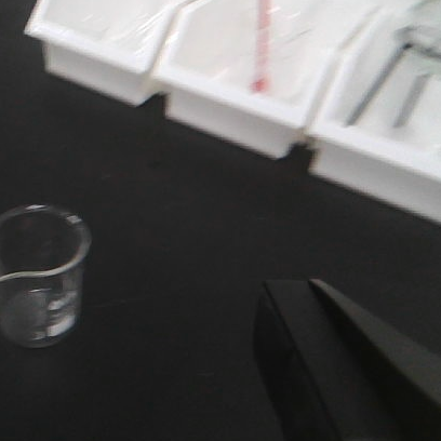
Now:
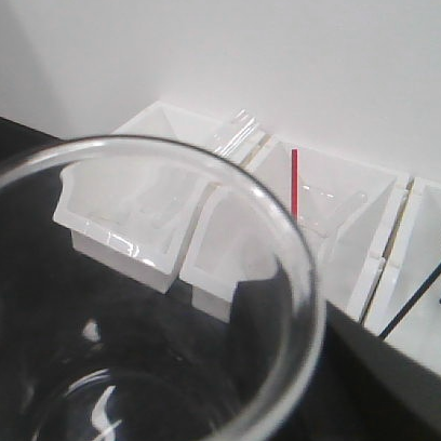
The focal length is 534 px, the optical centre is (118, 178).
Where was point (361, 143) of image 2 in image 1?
out of view
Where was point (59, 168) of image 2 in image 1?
moved
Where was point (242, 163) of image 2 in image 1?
out of view
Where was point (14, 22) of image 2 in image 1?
out of view
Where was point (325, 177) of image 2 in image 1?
[295, 11]
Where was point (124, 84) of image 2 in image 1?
out of view
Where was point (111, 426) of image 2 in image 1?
out of view
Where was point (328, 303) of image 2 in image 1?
on the gripper
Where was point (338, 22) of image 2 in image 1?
out of view
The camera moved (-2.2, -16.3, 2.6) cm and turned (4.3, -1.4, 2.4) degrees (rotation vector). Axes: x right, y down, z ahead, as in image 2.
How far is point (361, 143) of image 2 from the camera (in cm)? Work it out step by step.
In image 1: out of view, so can't triangulate
Depth by eye ~ 61.5 cm
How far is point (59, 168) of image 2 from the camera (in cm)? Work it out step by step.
In image 1: it moved, so can't triangulate
Depth by eye ~ 11.8 cm
